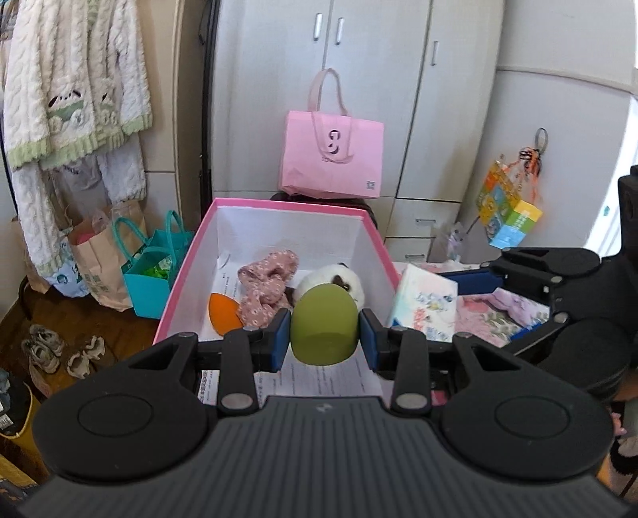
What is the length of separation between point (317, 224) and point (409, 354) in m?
0.322

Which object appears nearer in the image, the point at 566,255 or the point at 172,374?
the point at 172,374

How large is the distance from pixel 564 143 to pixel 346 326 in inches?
38.11

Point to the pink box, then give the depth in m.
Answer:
(275,207), 0.385 m

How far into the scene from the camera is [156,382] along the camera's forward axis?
61 millimetres

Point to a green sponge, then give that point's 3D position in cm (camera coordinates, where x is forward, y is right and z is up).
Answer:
(324,324), at (12.7, 0.1, -3.5)

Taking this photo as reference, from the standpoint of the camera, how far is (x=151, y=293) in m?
0.817

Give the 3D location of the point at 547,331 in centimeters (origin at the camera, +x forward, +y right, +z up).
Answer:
(10.5, 10.5, -4.0)

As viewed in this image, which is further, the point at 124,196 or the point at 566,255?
the point at 124,196

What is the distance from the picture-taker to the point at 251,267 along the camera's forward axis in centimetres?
32.9

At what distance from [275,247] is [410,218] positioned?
93.4cm

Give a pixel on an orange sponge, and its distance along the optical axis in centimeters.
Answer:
[223, 316], 29.7 centimeters

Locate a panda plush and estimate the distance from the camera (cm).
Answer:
[323,275], 32.8 cm

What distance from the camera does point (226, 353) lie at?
0.274ft

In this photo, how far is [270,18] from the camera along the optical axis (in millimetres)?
719

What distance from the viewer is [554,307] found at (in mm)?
119

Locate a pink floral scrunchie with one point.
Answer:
[265,286]

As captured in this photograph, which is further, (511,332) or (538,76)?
(538,76)

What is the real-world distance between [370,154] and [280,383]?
2.595 ft

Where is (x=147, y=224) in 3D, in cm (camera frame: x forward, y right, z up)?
(108.4, -72.5, 8.5)

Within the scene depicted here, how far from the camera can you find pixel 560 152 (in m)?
0.667

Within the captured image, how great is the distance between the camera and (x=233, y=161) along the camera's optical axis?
3.169ft
